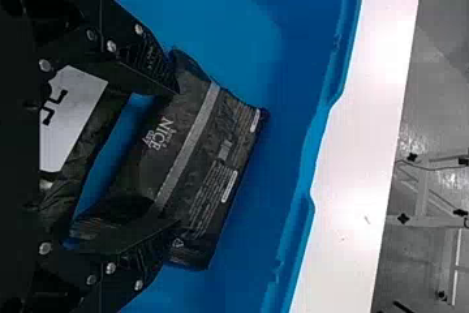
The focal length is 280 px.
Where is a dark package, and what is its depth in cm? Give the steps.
Position in the image: (188, 155)
Edges: (139, 139), (235, 185)
Size in the image = sqrt((235 - 139)^2 + (185 - 139)^2) = 106 px
Real size ≈ 7.2 cm
Depth = focal length * real size / size in the image = 280 * 7.2 / 106 = 19.0 cm
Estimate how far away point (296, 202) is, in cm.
19.0
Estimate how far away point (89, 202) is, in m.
0.175
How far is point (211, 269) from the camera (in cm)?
21.6
